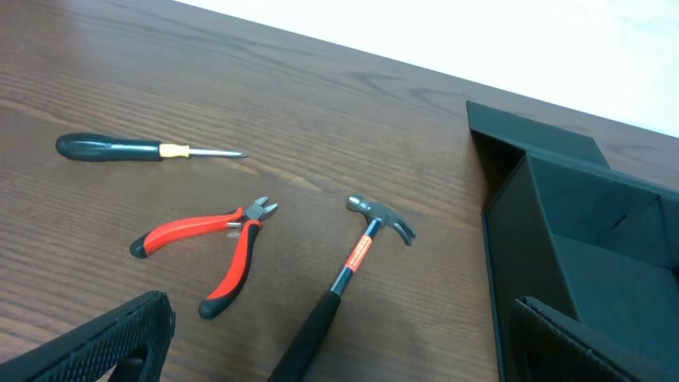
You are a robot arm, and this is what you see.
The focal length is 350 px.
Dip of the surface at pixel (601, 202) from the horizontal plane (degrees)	90
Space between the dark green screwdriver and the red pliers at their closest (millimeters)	46
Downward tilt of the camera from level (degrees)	44
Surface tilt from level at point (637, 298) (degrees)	1
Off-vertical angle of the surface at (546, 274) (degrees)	1
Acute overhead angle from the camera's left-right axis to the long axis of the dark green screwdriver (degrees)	10
